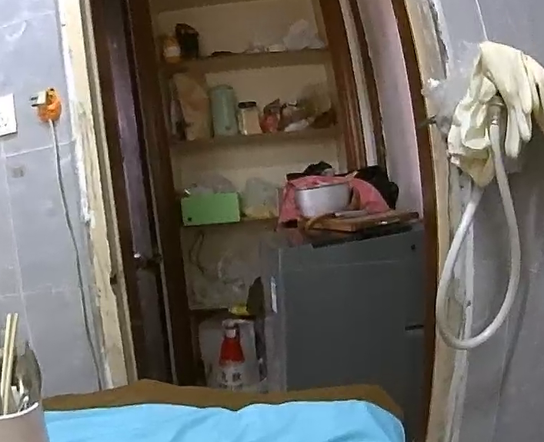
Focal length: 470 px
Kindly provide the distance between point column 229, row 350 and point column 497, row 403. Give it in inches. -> ~45.2 in
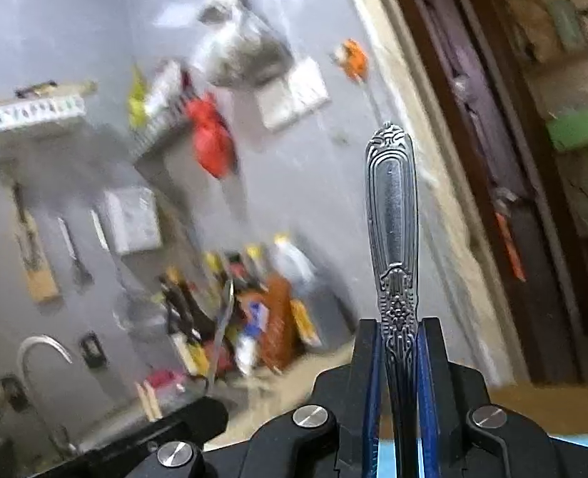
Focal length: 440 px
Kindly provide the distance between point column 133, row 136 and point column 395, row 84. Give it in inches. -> ~28.5 in
